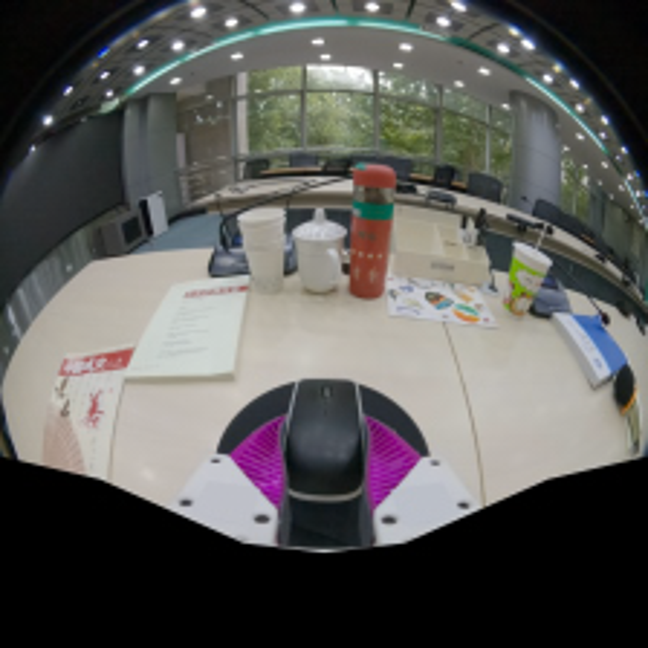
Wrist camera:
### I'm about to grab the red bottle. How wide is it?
around 5.8 centimetres

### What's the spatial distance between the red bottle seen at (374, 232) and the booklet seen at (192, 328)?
around 31.8 centimetres

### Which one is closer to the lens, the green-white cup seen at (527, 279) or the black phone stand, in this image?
the green-white cup

